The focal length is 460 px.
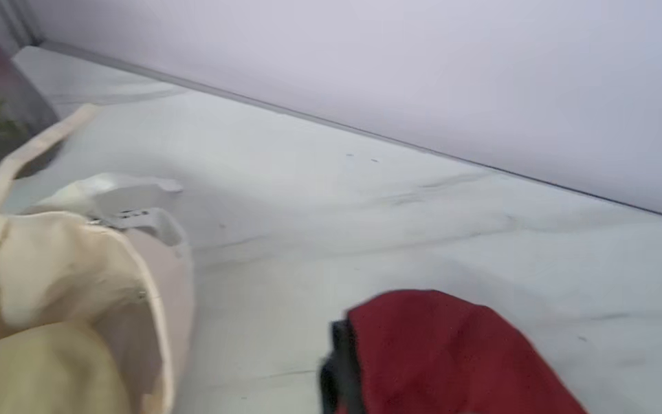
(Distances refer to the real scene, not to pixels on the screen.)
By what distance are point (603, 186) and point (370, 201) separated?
0.227m

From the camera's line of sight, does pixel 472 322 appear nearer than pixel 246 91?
Yes

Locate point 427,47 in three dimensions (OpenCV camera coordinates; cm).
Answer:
(8.9, -14.4, 45.7)

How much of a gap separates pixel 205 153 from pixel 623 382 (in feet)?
1.419

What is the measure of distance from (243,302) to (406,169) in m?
0.220

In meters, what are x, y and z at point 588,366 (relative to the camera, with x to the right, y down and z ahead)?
(0.198, 0.116, 0.407)

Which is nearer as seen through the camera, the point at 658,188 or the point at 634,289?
the point at 634,289

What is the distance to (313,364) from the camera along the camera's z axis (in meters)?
0.400

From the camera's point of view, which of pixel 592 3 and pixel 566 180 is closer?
pixel 592 3

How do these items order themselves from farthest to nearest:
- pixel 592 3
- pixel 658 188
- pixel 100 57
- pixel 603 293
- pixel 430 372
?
pixel 100 57 > pixel 658 188 > pixel 603 293 > pixel 592 3 > pixel 430 372

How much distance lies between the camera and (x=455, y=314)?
0.349m

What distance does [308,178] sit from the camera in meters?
0.509

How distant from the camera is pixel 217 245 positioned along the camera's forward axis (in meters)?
0.462

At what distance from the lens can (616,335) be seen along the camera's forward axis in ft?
1.385

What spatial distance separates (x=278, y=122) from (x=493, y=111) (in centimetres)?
23.4

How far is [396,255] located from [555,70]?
20.4cm

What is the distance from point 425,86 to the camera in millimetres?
491

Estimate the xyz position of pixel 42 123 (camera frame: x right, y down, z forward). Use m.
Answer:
(-0.338, -0.091, 0.491)

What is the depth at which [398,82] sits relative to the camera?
1.637ft

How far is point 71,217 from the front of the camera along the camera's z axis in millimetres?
324

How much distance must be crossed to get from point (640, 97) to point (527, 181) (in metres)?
0.119

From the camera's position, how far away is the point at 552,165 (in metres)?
0.507

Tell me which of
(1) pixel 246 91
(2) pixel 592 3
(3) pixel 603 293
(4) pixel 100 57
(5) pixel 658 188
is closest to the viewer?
(2) pixel 592 3
